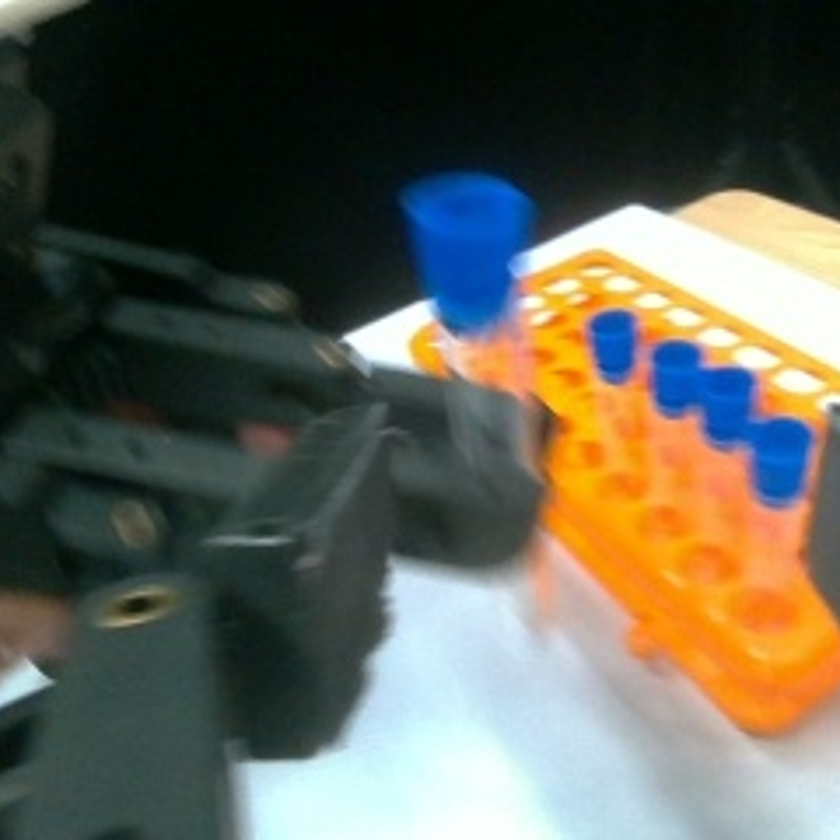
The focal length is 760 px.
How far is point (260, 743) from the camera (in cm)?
7.2
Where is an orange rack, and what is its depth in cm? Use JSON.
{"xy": [761, 652], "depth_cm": 21.2}
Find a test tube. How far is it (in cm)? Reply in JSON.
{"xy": [778, 435], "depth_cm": 18.1}
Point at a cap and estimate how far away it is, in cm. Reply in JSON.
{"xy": [470, 215], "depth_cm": 11.2}
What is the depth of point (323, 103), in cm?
107.5
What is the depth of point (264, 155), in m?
1.061
